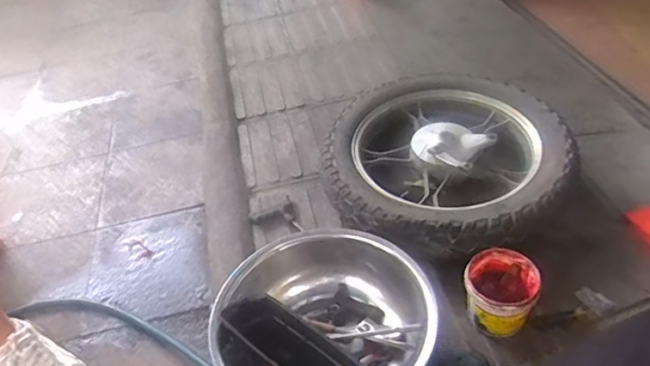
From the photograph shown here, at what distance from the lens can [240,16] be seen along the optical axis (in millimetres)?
1937

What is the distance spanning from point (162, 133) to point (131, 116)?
0.163m

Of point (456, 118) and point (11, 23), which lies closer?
point (456, 118)

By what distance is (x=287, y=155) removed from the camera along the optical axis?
4.544 feet

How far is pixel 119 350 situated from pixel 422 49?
1222 mm

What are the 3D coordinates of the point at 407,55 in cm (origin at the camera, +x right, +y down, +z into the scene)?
(25.4, -39.5, 163.7)

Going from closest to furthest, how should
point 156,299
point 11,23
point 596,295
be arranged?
point 596,295 < point 156,299 < point 11,23

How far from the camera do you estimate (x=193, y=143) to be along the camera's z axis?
4.749 ft

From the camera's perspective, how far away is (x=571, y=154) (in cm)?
110.8

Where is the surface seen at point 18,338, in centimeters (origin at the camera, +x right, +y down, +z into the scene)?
(-54.2, 27.4, 93.5)

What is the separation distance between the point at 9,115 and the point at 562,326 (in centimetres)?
163.6

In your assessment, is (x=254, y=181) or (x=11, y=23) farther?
(x=11, y=23)

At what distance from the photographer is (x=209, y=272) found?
1.122 metres

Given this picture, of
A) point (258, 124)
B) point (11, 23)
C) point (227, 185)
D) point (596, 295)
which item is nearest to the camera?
point (596, 295)

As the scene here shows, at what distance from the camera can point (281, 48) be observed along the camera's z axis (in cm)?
174.1

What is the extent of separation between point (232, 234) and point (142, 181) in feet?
1.134

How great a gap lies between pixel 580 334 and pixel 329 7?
1.415 m

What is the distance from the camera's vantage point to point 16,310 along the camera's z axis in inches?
43.61

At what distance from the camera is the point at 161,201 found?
4.282 feet

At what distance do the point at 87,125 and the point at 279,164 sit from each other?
63.1cm

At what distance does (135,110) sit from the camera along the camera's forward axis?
5.287ft

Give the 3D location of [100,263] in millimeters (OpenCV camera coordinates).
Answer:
(-507, 181, 1193)

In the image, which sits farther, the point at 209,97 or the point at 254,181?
the point at 209,97
